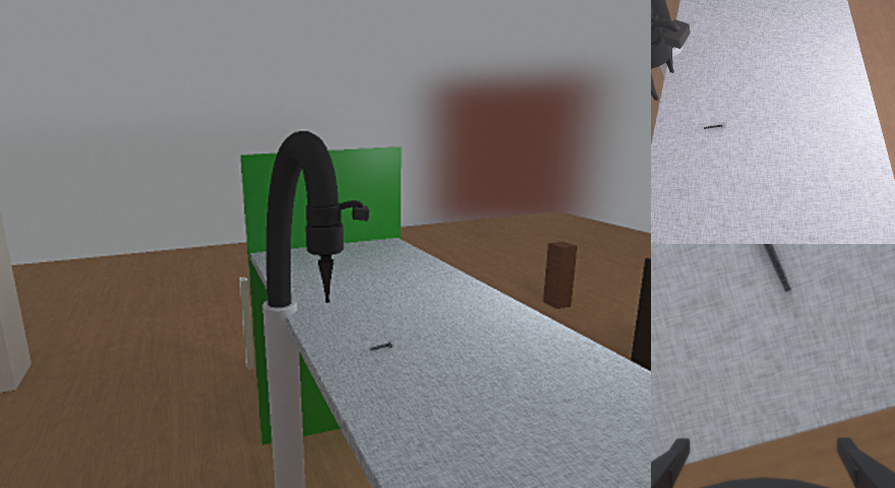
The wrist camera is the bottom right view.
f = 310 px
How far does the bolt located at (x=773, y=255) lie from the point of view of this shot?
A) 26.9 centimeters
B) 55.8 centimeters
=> A)
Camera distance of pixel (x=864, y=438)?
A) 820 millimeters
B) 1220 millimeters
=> B)
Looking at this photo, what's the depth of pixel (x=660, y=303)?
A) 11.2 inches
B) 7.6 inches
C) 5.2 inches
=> A)
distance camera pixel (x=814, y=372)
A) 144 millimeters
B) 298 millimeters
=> B)
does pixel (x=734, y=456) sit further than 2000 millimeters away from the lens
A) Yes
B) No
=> B)
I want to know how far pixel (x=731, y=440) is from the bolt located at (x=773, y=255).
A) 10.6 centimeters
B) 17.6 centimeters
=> B)
